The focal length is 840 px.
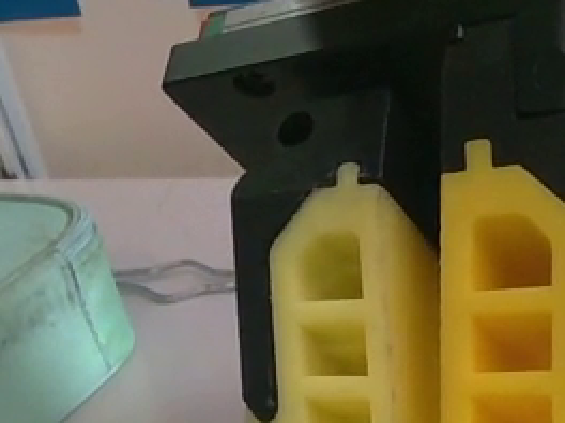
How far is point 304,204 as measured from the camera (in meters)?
0.12

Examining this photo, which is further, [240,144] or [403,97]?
[240,144]

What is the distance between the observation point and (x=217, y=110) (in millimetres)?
145

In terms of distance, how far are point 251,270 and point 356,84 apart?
0.03 metres

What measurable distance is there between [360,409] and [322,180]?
0.03 meters

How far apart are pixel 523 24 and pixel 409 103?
0.078ft

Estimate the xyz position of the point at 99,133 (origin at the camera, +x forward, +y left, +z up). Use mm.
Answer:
(873, 177, 74)

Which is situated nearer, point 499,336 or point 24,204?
point 499,336

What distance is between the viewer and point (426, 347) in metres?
0.12

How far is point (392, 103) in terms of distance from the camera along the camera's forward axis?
0.417 feet

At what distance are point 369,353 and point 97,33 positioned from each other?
75.1 centimetres

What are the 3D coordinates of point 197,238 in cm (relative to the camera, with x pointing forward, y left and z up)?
(64.0, 6.1, -2.1)

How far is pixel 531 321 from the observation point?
104 millimetres

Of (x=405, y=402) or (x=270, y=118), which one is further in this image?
(x=270, y=118)

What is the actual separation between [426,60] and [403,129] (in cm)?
1.1

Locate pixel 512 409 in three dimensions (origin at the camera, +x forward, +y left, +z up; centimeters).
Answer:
(10.3, -2.9, -2.5)

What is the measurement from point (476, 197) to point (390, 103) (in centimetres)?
2.4

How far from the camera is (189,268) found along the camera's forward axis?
1.956 ft

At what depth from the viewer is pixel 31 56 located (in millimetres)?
861

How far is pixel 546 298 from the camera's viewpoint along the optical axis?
0.334ft

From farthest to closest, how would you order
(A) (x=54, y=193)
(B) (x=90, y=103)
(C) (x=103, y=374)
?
(B) (x=90, y=103) → (A) (x=54, y=193) → (C) (x=103, y=374)

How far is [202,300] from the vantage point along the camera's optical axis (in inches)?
21.86

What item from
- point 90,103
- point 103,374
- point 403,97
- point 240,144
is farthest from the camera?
point 90,103
